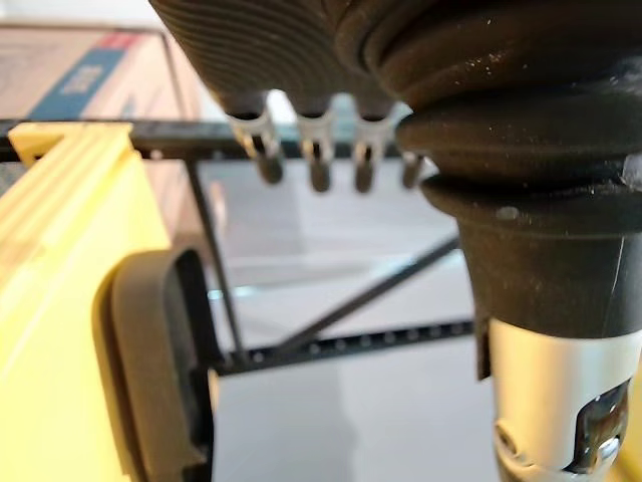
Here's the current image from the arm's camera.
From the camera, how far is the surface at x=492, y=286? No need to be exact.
~0.06 meters
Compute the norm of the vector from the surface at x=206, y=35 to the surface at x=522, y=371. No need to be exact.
~0.10 meters
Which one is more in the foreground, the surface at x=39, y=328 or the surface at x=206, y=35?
the surface at x=206, y=35
